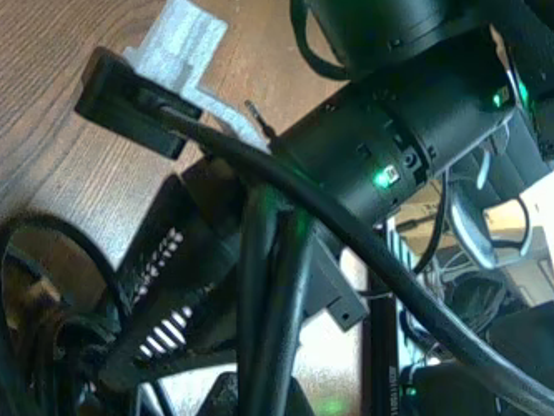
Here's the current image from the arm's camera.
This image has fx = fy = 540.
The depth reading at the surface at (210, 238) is 19.6 centimeters.
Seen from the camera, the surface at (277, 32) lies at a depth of 57.8 centimeters.
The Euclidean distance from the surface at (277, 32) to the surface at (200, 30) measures 41.8 centimeters.
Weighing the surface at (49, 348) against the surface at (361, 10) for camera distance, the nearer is the surface at (361, 10).
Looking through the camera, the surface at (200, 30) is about 18.1 centimeters away.
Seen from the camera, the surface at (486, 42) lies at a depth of 21.3 centimeters.
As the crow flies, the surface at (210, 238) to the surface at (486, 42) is 13.2 centimeters.
